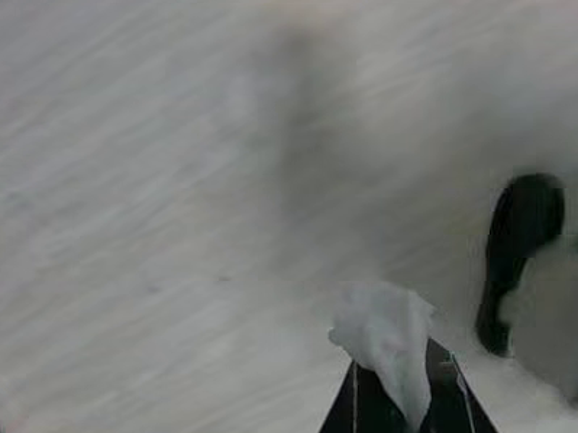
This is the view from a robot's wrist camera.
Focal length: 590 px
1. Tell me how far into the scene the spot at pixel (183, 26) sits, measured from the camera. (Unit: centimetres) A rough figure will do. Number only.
60
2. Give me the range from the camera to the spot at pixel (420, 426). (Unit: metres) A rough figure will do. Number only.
0.08
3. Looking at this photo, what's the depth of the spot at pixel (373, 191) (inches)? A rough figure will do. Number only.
23
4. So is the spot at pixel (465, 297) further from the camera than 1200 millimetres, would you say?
No.
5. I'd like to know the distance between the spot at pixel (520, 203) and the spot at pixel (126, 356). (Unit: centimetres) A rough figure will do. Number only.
43
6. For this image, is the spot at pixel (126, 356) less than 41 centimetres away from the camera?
No.
